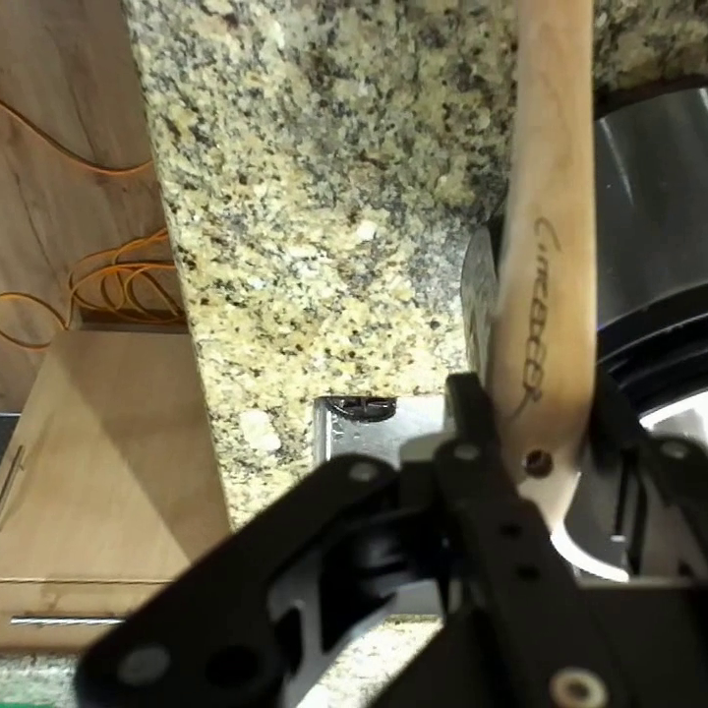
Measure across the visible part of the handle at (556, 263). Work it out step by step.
Real size ≈ 2.0 cm
Edge pixels: (501, 262), (594, 265)
Size in pixels = sqrt((594 - 501)^2 + (265 - 262)^2) = 93 px
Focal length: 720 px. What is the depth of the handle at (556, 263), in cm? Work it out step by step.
Depth = focal length * real size / size in pixels = 720 * 2.0 / 93 = 15.5 cm
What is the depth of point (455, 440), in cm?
13.2
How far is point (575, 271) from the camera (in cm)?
15.6
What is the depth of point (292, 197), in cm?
46.7
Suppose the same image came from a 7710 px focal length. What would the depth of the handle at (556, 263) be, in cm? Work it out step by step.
Depth = focal length * real size / size in pixels = 7710 * 2.0 / 93 = 165.8 cm
